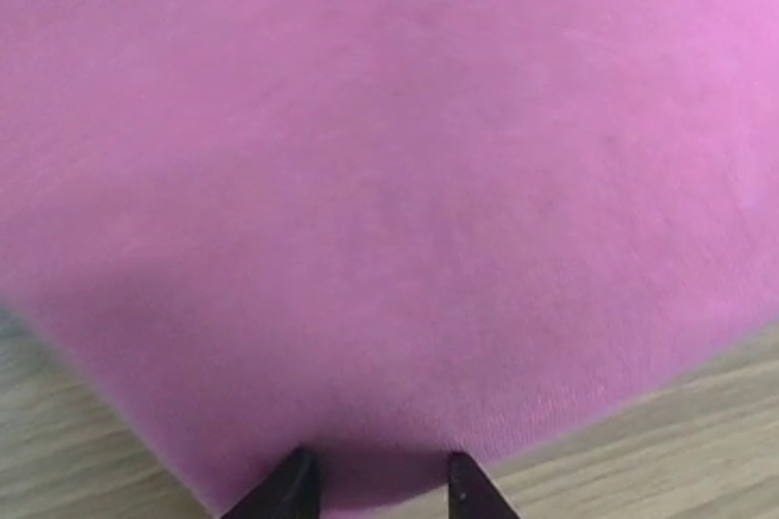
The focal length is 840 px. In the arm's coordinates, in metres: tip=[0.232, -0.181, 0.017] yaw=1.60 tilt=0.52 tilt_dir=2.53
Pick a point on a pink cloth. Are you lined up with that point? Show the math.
Pink cloth: pixel (406, 121)
Spot straight below the gripper: (374, 451)
Error right in the picture ≈ 0.007 m
Error up in the picture ≈ 0.058 m
Picture right, in the arm's axes = (cos(yaw), sin(yaw)) = (cos(1.60), sin(1.60)) = (-0.029, 1.000)
Picture up, in the arm's axes = (-sin(yaw), cos(yaw)) = (-1.000, -0.029)
Move = error right × picture right + error up × picture up = 0.007 × (-0.029, 1.000) + 0.058 × (-1.000, -0.029) = (-0.058, 0.005) m
New position = tip + move = (0.232, -0.181) + (-0.058, 0.005) = (0.174, -0.176) m
Length of the move = √((-0.058)² + 0.005²) = 0.058 m
Lined up (within 0.02 m)? 0.058 ≥ 0.02, so no
